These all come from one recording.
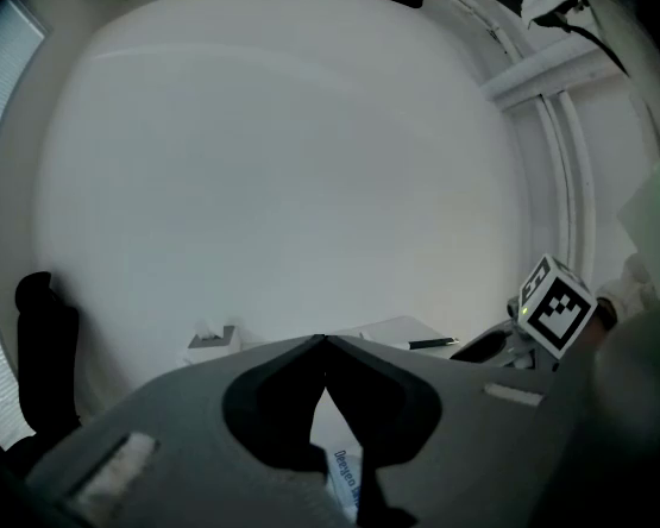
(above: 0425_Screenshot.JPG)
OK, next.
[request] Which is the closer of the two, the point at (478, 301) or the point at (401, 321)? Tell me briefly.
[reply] Going with the point at (401, 321).
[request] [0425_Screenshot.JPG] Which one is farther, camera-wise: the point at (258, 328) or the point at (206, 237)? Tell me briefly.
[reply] The point at (258, 328) is farther.
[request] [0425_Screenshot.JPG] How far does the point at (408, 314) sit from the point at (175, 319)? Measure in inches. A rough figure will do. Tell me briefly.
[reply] 31in
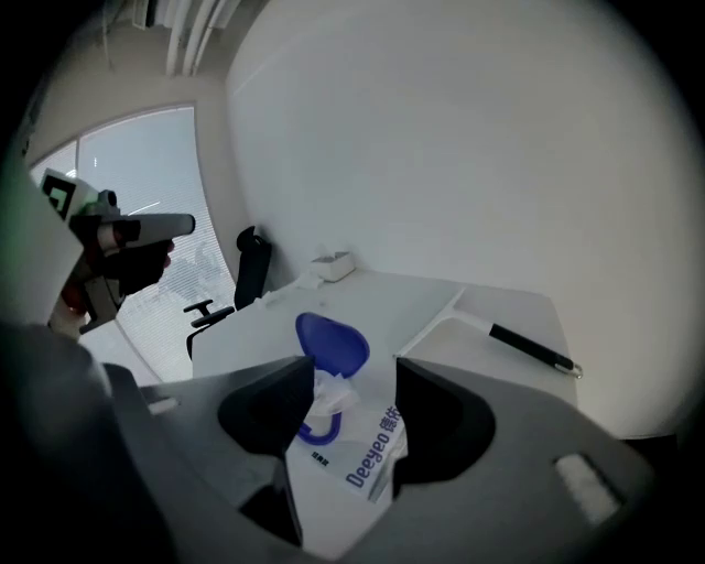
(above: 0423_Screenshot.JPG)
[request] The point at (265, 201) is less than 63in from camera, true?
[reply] Yes.
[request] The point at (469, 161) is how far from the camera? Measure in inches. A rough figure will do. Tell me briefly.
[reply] The point at (469, 161) sits about 10in away.
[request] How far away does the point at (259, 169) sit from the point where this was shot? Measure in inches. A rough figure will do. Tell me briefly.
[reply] Looks like 31in.
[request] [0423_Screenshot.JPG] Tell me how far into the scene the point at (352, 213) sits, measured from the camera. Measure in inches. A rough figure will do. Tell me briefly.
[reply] It's 20in away.
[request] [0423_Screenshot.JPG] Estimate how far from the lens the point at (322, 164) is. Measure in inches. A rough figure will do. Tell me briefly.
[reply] Its depth is about 20in.
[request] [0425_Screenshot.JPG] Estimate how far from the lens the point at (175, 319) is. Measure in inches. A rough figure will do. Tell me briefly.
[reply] It's about 17in away.
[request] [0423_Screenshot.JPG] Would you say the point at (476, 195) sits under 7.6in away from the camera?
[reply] No.
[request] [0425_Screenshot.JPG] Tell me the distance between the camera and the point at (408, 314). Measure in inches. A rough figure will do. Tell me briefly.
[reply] About 25in from the camera.
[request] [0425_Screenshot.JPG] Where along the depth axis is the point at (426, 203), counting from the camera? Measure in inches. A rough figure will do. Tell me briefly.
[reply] It's roughly 24in from the lens.
